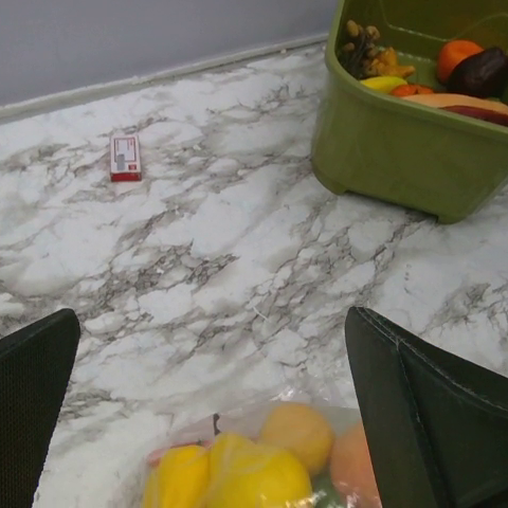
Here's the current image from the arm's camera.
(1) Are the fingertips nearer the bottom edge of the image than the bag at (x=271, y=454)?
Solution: No
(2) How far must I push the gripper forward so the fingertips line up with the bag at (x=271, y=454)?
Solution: Approximately 13 millimeters
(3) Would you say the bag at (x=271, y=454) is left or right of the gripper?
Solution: Right
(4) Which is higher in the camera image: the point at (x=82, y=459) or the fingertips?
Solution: The fingertips
